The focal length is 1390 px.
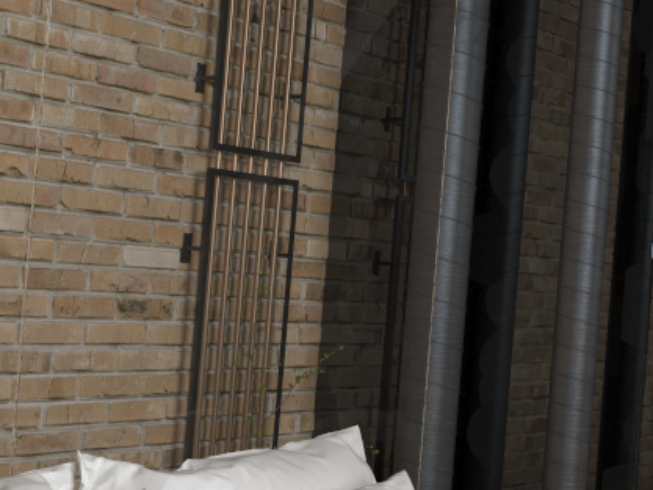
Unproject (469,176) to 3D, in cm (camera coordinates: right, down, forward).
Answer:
(46, -22, 452)

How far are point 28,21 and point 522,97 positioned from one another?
7.80 feet

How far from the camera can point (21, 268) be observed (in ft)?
8.49

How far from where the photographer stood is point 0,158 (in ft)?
8.31

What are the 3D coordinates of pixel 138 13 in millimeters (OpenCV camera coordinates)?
(-380, -469, 2792)

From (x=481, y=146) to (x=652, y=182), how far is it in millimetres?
626

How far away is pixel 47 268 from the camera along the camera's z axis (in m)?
2.64

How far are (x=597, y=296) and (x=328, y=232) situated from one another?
120 centimetres

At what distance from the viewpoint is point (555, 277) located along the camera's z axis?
14.8 ft

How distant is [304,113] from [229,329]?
547mm

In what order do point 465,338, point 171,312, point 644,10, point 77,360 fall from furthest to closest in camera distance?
1. point 465,338
2. point 644,10
3. point 171,312
4. point 77,360

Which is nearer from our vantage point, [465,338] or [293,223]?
[293,223]

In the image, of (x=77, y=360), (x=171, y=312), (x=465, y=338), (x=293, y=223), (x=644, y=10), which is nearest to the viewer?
(x=77, y=360)

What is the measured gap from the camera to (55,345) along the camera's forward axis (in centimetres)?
267

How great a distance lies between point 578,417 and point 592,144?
82 cm

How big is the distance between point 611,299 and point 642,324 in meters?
0.13

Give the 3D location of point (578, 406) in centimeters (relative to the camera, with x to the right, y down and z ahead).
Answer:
(75, 48, 419)

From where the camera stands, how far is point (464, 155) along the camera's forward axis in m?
4.50

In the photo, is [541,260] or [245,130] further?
[541,260]

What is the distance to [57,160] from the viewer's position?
8.67ft

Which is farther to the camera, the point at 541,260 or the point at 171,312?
the point at 541,260

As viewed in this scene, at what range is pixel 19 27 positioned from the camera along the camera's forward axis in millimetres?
2551

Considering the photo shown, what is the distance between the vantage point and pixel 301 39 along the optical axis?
10.5 feet
